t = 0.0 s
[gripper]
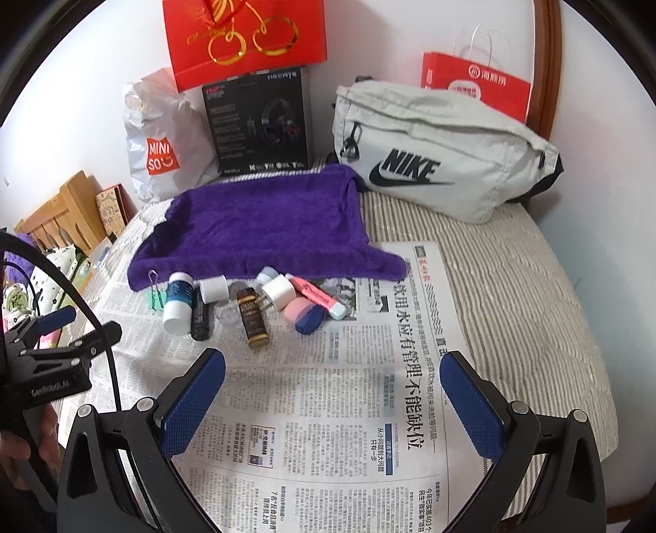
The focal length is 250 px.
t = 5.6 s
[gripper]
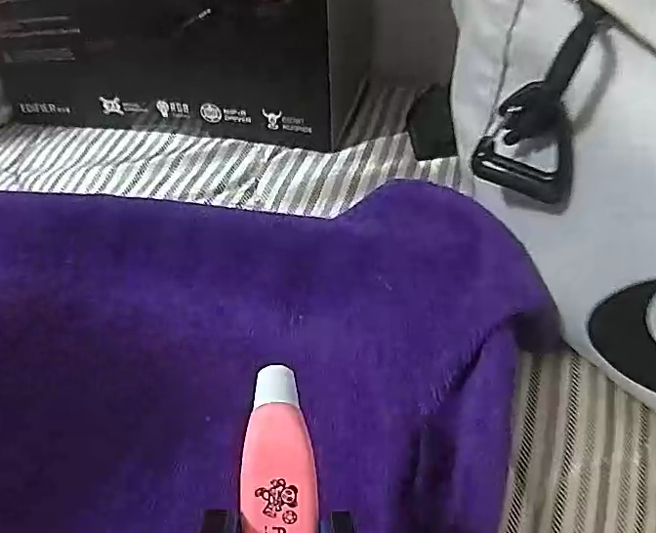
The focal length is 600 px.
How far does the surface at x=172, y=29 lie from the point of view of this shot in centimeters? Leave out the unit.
27.7

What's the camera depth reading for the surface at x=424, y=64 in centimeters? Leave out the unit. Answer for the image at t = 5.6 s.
35.2

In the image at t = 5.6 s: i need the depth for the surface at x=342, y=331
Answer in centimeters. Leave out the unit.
21.8

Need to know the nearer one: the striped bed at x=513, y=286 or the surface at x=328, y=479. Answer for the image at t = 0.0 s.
surface at x=328, y=479

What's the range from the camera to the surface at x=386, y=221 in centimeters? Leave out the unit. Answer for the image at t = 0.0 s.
38.3

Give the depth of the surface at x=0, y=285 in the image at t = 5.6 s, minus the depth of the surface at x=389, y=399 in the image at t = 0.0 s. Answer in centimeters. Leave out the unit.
3.9

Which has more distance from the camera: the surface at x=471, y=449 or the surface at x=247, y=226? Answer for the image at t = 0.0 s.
surface at x=247, y=226

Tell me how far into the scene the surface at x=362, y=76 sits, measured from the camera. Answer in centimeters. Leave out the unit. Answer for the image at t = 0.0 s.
37.0

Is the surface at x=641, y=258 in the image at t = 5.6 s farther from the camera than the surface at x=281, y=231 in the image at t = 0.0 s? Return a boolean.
False

